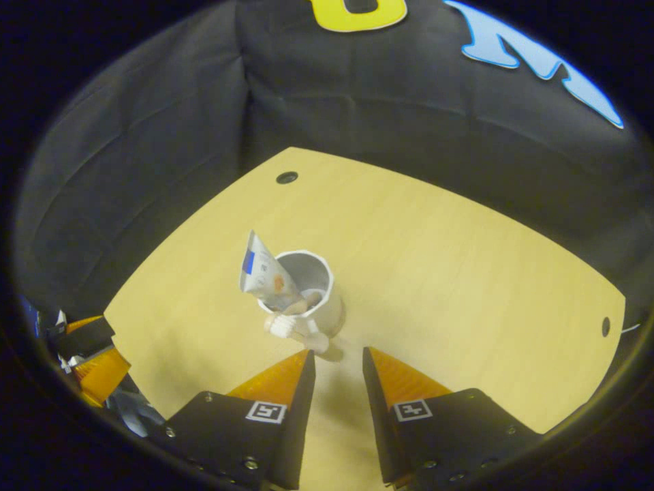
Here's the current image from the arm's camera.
Query: From this vantage point, how far off is the spot at pixel (446, 149)? Roughly is fine. Write numbers in words.
Result: Three hundred eighty-five millimetres.
Query: how far away is the spot at pixel (217, 275) from the camera in this shot
Roughly is fine. Write numbers in words.
Result: Three hundred seventy-one millimetres.
Query: How much more distant from the viewpoint is the spot at pixel (172, 317) than the spot at pixel (319, 410)? Roughly is fine. Write numbers in words.
Result: One hundred seventeen millimetres.
Query: Where along the depth axis is the spot at pixel (415, 273), counting from the camera? Roughly is fine. Write numbers in words.
Result: Three hundred seventeen millimetres.
Query: how far is the spot at pixel (172, 317) from the spot at pixel (319, 410) in real life
Roughly is fine. Write numbers in words.
Result: Three hundred twenty-six millimetres.
Query: Camera distance of the spot at pixel (321, 171)? Roughly is fine. Write numbers in words.
Result: Five hundred thirty-three millimetres.
